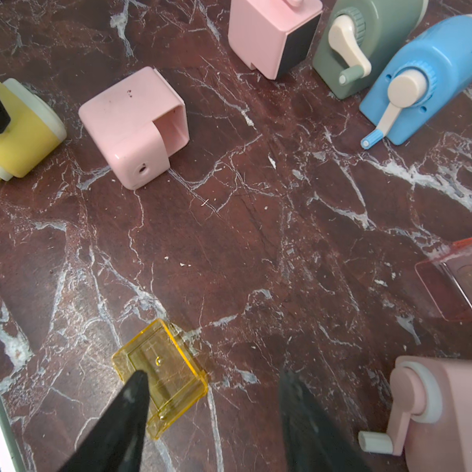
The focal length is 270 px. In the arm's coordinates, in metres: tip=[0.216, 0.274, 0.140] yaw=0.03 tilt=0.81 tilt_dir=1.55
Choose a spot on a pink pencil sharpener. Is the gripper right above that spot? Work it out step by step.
Pink pencil sharpener: pixel (272, 26)
Going straight down, the gripper lands at: (205, 356)
Error right in the image ≈ 0.055 m
Error up in the image ≈ 0.258 m
Image right, in the arm's axes = (cos(yaw), sin(yaw)) = (cos(0.03), sin(0.03)) = (1.000, 0.030)
Image up, in the arm's axes = (-sin(yaw), cos(yaw)) = (-0.030, 1.000)
Move = error right · image right + error up · image up = 0.055 · (1.000, 0.030) + 0.258 · (-0.030, 1.000) = (0.047, 0.260) m
Target = tip + move = (0.216, 0.274) + (0.047, 0.260) = (0.263, 0.534) m
Distance to move = √(0.047² + 0.260²) = 0.264 m
Lined up (within 0.02 m)? 0.264 ≥ 0.02, so no
